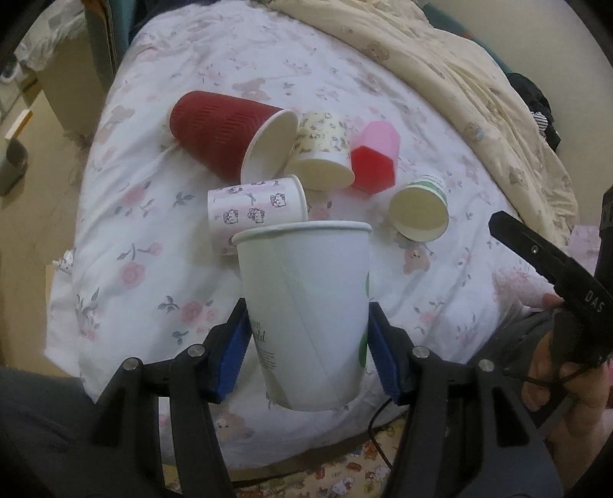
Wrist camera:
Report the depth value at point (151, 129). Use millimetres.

202 mm.

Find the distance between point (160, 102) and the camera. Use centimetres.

Looks like 21.7 cm.

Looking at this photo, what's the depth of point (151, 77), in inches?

Looks like 8.8 in.

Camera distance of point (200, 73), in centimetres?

The depth is 26.0 cm.

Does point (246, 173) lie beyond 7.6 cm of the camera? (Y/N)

Y

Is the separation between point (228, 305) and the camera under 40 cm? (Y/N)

Y

